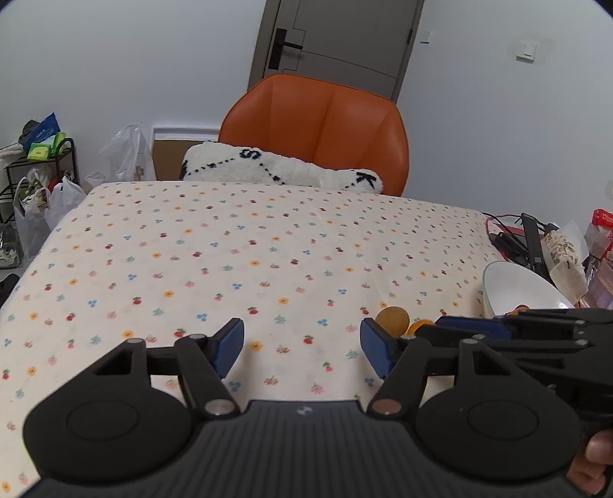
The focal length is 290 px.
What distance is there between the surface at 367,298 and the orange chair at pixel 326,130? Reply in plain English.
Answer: That's roughly 58.7 cm.
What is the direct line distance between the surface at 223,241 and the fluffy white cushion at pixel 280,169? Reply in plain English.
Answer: Looks like 40.5 cm.
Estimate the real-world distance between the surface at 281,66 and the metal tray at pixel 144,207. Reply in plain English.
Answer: I can't tell, because I don't see any metal tray.
